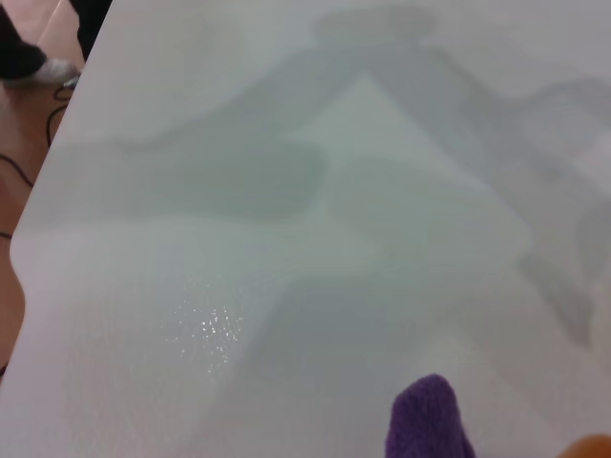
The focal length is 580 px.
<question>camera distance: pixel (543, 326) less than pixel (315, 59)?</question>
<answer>Yes</answer>
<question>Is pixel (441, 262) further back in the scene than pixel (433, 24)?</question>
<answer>No</answer>
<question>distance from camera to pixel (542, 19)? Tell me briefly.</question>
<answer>About 0.468 m from the camera.</answer>
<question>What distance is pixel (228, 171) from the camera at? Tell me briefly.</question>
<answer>Somewhere near 0.366 m.</answer>
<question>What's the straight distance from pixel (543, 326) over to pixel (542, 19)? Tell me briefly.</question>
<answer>~0.297 m</answer>
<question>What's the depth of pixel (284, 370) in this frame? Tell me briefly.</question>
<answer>Somewhere near 0.270 m.</answer>
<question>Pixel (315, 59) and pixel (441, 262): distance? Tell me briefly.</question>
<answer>Approximately 0.215 m.</answer>
